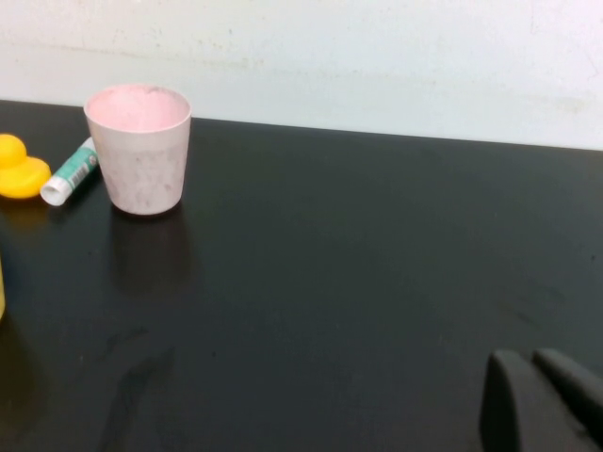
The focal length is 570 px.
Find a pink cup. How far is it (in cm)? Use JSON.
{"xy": [139, 147], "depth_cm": 43.2}
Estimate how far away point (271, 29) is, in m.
0.583
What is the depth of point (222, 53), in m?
0.598
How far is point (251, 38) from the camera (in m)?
0.588
